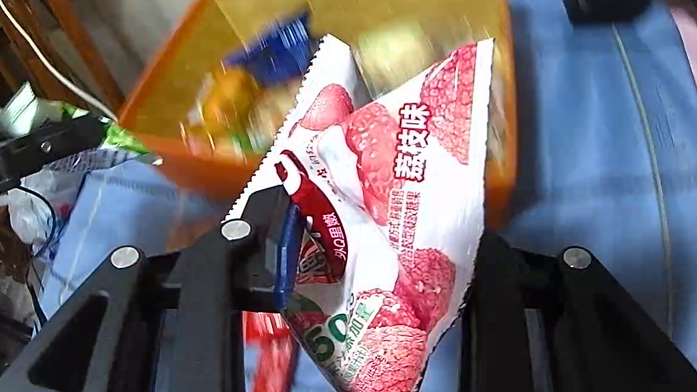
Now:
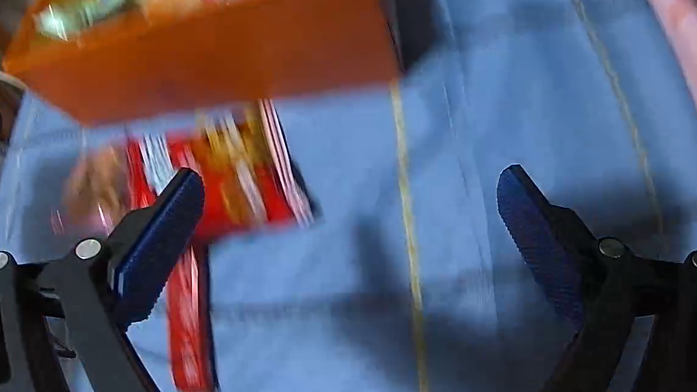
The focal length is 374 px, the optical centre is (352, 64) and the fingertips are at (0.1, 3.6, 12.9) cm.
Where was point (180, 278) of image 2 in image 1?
[273, 356]
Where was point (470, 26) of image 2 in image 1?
[565, 187]
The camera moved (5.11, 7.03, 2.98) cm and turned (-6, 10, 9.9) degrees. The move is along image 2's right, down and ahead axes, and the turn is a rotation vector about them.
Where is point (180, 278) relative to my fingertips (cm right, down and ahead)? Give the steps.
Same point in image 1: (273, 356)
Lens distortion: too large to triangulate
Depth by eye ≈ 19.8 cm
Right of the camera ≈ -11.3 cm
Down from the camera ≈ 14.1 cm
Offset = (right, down, depth) − fingertips = (-11.3, 14.1, 19.8) − (0.1, 3.6, 12.9) = (-11.4, 10.5, 6.9) cm
Between the fingers? no
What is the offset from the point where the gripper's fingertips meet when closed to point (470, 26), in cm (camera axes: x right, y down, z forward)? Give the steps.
Same point in image 1: (565, 187)
Lens distortion: too large to triangulate
Depth by eye ≈ 26.2 cm
Right of the camera ≈ 8.6 cm
Down from the camera ≈ -2.8 cm
Offset = (right, down, depth) − fingertips = (8.6, -2.8, 26.2) − (0.1, 3.6, 12.9) = (8.5, -6.4, 13.3) cm
Between the fingers? no
